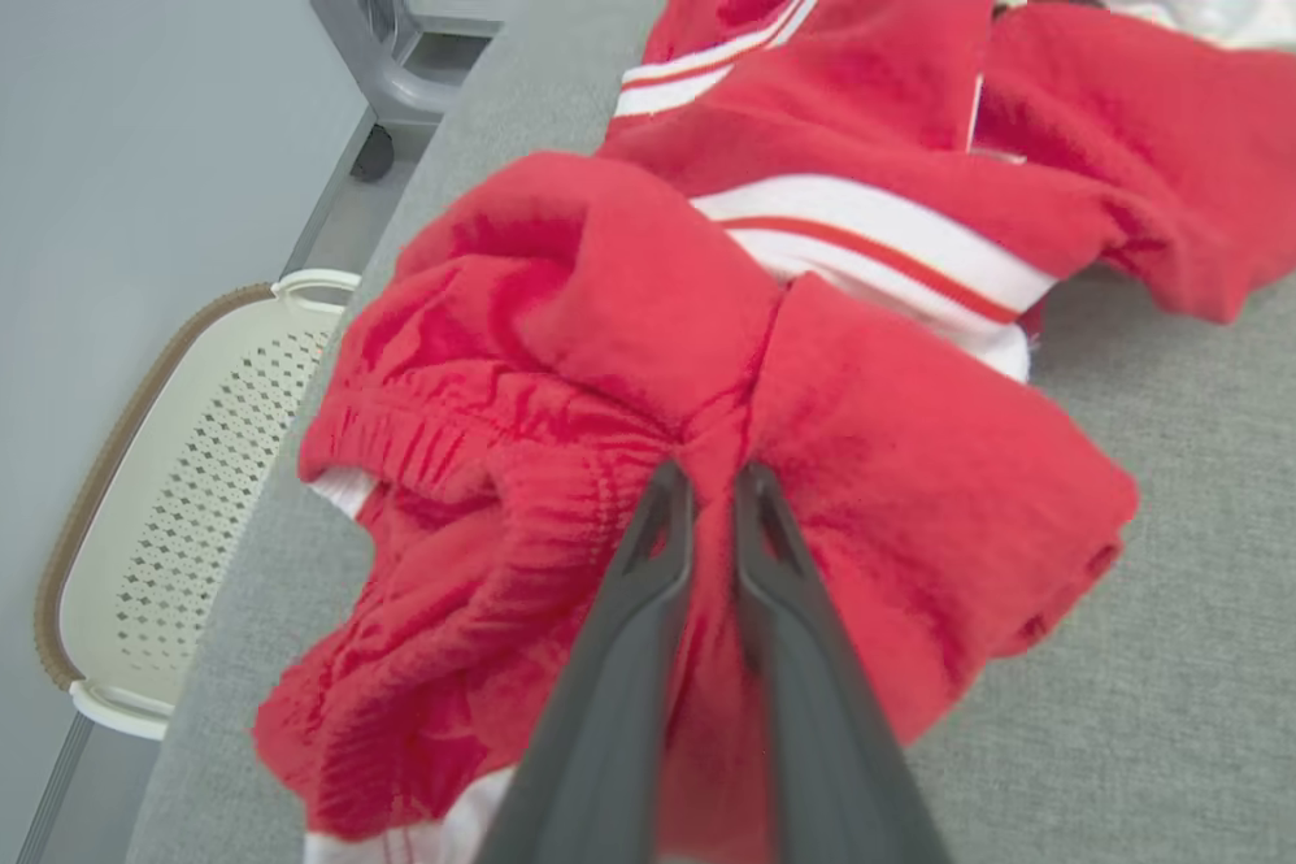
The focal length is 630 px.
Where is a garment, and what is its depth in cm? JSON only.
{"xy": [922, 153], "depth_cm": 14.0}
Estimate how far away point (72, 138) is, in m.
0.38
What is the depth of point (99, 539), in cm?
40.9
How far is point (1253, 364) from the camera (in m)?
0.17
